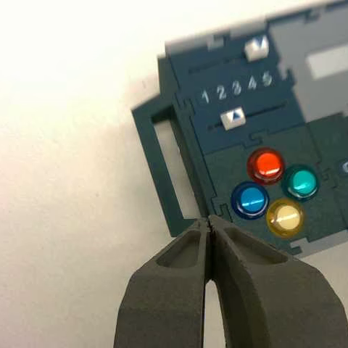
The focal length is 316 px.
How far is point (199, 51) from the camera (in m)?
0.28
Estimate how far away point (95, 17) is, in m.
0.38
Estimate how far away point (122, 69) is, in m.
0.37
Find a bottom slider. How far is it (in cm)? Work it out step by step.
Position in the image: (234, 118)
Edges: (222, 122), (244, 115)
Span in the image = √((244 - 222)² + (122 - 115)²) = 23 px
Physical span ≈ 1.9 cm
Distance from the camera = focal length · physical span / span in the image = 316 · 1.9 / 23 = 26.1 cm
